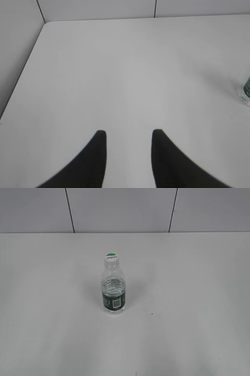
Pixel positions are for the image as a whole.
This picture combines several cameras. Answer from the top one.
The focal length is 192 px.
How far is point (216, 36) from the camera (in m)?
0.61
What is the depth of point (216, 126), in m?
0.39
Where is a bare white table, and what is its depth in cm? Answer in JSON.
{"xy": [117, 78], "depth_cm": 50.0}
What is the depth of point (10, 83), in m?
0.51
